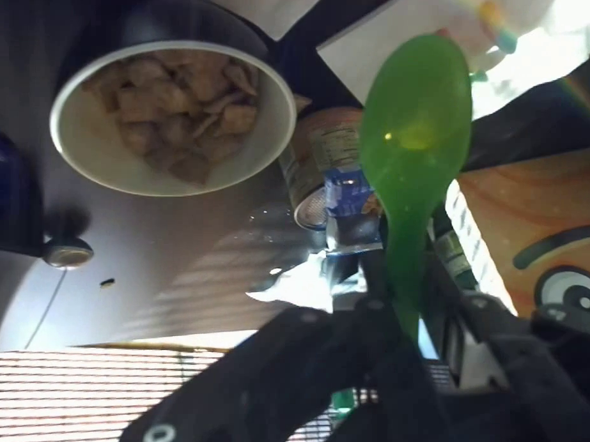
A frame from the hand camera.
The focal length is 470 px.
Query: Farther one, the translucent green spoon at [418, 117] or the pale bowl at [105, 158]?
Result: pale bowl
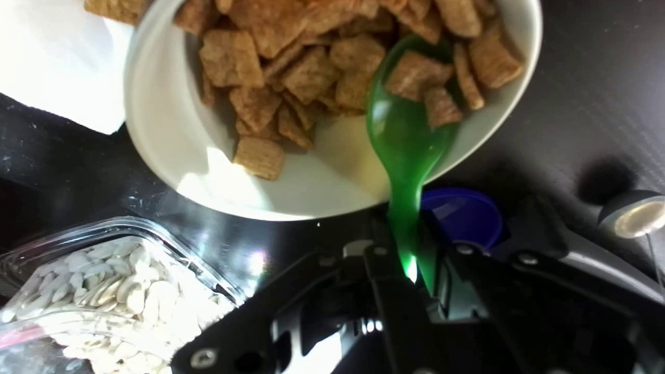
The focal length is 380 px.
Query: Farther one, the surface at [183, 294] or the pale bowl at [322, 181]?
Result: surface at [183, 294]
